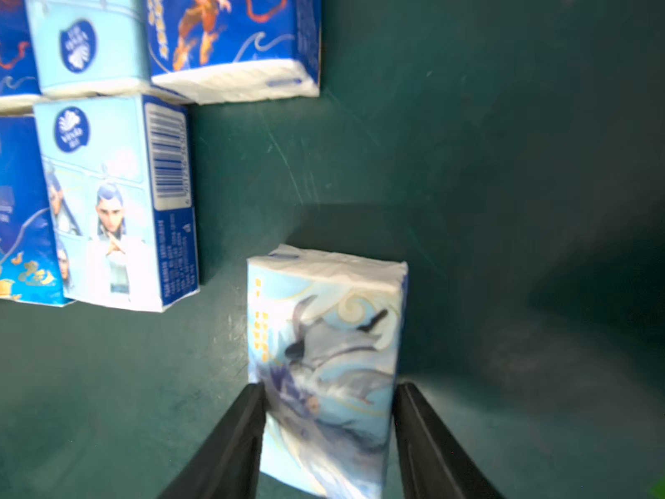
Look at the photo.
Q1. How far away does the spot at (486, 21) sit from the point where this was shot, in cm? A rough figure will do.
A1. About 9 cm.

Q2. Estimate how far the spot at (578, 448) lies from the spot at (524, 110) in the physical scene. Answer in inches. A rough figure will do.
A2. About 4 in.

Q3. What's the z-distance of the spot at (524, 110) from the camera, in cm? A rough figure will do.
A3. About 9 cm.

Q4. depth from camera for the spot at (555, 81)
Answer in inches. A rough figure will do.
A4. About 3 in.

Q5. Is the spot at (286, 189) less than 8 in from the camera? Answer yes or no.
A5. Yes.

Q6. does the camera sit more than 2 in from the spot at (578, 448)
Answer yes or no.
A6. Yes.

